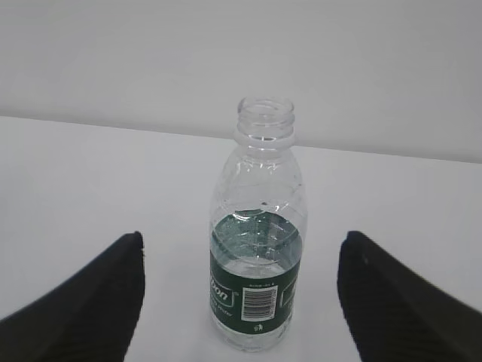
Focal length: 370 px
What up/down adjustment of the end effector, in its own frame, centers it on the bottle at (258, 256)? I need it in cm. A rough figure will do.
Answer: 6 centimetres down
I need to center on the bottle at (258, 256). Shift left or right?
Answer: right
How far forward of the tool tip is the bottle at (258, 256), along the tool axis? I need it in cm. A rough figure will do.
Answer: 7 centimetres
